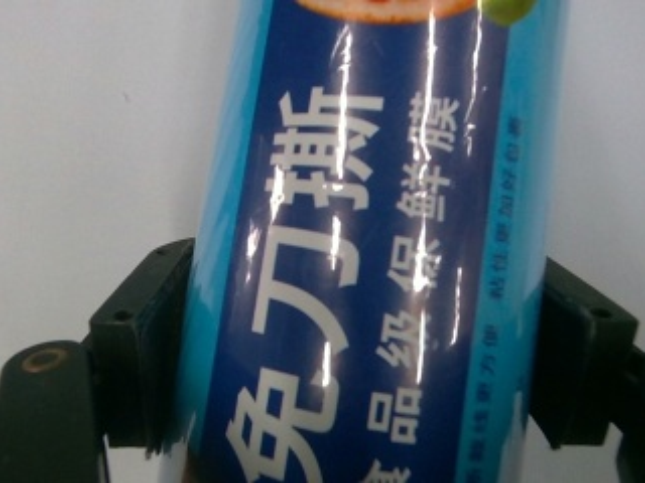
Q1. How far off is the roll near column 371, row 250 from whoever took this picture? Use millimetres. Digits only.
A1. 58

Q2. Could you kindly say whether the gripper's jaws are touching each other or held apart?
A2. Held apart

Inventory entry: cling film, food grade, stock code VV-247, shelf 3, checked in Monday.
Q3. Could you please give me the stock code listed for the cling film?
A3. The stock code is VV-247.

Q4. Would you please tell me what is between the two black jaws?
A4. A blue cylindrical package with Chinese lettering is between them.

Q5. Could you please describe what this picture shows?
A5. A shiny blue cylindrical package with white Chinese lettering is positioned between two black gripper jaws against a plain whitish background.

